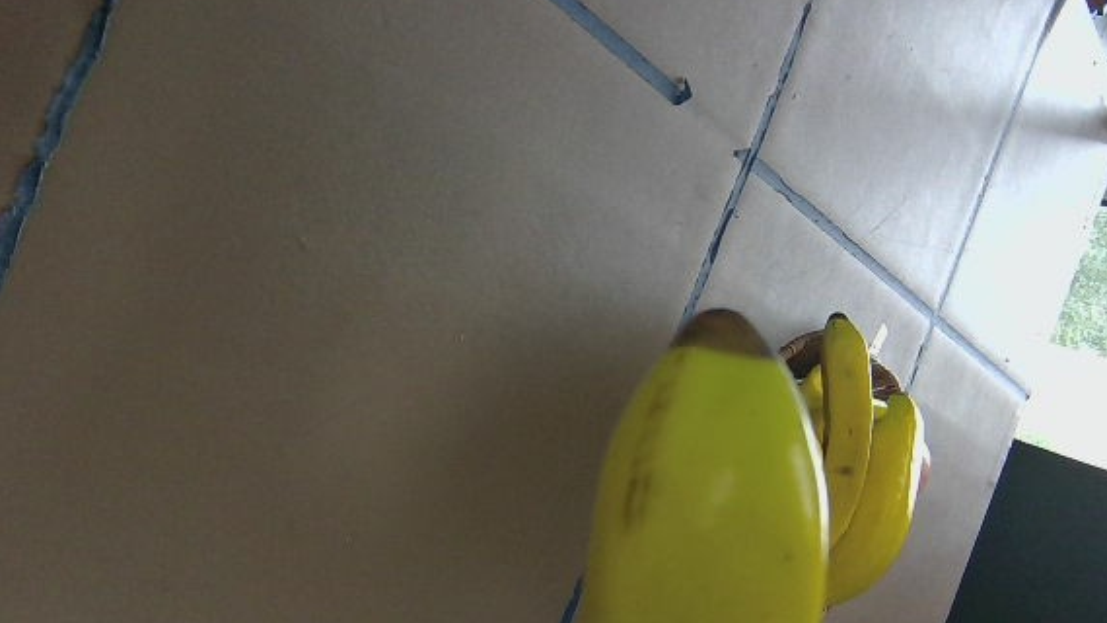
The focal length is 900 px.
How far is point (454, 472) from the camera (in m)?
0.484
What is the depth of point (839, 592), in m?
0.635
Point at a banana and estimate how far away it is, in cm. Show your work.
Pixel: (703, 606)
Edge pixels: (594, 523), (825, 559)
Apparent size = sqrt((825 - 594)^2 + (559 - 523)^2) = 234 px
Real size: about 4.0 cm
Depth = focal length * real size / apparent size = 900 * 4.0 / 234 = 15.4 cm
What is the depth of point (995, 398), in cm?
110.0
